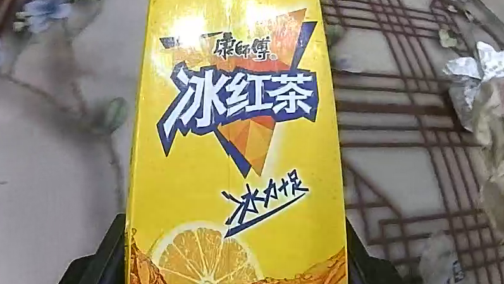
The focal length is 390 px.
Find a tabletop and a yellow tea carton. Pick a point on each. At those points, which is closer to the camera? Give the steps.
Tabletop: pixel (34, 158), depth ≈ 25.1 cm
Yellow tea carton: pixel (236, 184), depth ≈ 9.8 cm
Compare the depths: 9.8 < 25.1
Answer: yellow tea carton
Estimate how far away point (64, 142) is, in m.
0.26
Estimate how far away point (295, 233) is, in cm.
9.4
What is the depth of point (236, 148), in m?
0.10
